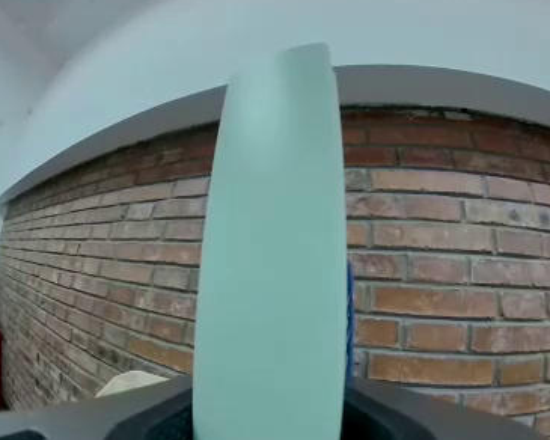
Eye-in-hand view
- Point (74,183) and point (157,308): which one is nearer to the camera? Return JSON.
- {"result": "point (157,308)"}
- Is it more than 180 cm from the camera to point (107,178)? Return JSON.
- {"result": false}
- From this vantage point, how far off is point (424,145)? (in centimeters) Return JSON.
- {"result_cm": 43.0}
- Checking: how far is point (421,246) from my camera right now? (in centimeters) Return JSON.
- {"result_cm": 36.0}
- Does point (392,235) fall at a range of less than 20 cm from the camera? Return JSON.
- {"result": false}
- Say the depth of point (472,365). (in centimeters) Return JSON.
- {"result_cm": 25.6}
